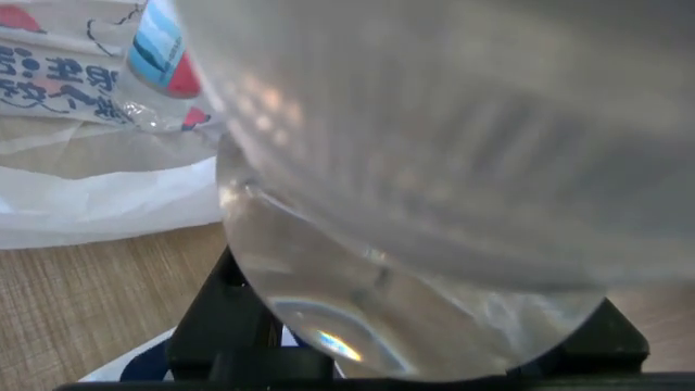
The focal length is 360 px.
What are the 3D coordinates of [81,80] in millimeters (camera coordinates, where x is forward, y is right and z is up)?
(279, -210, 90)

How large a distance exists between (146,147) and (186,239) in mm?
87

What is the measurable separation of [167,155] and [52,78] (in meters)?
0.095

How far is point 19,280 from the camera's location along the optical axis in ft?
0.622

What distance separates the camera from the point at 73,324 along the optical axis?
0.194 meters

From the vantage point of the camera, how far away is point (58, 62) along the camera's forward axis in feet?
0.900

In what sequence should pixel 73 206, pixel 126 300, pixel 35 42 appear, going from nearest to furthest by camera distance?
1. pixel 73 206
2. pixel 126 300
3. pixel 35 42

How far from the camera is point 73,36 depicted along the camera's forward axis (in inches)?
11.51

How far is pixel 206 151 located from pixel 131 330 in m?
0.167

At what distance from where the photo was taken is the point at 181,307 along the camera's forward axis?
0.236 metres

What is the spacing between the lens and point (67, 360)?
184 millimetres

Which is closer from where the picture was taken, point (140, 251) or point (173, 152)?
point (140, 251)

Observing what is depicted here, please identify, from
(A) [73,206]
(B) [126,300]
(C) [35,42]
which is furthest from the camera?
(C) [35,42]

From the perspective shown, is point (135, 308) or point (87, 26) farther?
point (87, 26)

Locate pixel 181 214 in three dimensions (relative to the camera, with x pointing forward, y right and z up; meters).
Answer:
(0.208, -0.097, -0.012)

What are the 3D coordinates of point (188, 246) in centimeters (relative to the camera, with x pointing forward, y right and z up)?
(26.3, -11.7, -3.8)

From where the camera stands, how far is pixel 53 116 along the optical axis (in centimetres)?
24.9

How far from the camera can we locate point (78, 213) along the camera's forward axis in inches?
6.60

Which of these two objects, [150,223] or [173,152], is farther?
[173,152]

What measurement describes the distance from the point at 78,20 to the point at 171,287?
0.809 feet

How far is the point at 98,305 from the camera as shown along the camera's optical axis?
20.6 centimetres

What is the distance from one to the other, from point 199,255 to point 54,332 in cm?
9.4

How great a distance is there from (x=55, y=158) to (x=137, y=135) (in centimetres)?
6.1
